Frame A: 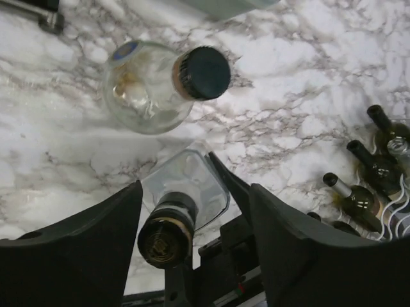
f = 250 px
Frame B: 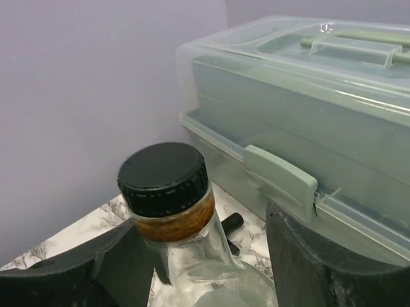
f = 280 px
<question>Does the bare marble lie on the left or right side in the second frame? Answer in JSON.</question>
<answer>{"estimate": "left"}</answer>
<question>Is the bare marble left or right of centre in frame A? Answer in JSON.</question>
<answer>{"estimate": "right"}</answer>
